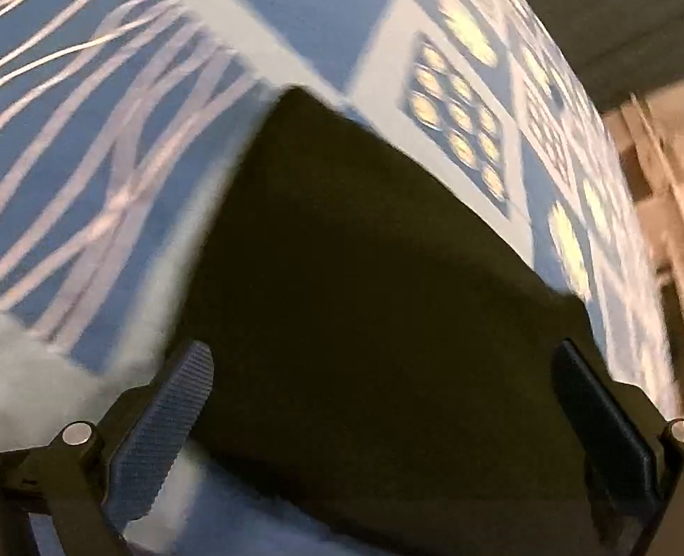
[request] depth from camera for the spot at (25,204)
Report lengths in centimeters. A rough figure will do. Format: JSON
[reply] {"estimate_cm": 11}
[request] Could you estimate how far the spot at (409,109) is from the camera, in centimeters? A rough figure will do. Format: JSON
[reply] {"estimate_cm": 30}
[request] From the camera's viewpoint, is the spot at (601,254) closer in than the spot at (102,340)? Format: JSON
[reply] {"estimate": false}
[request] The spot at (409,54) vs the spot at (105,233): is the first one nearer the camera? Format: JSON
[reply] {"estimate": false}
[request] Quick check: how far is the spot at (601,254) from the spot at (409,109), in centimeters? A rough figure will do. Format: JSON
[reply] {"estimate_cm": 52}
[request] distance from camera to the spot at (99,10), in centimeters? A rough figure will do. Format: JSON
[reply] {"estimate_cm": 14}
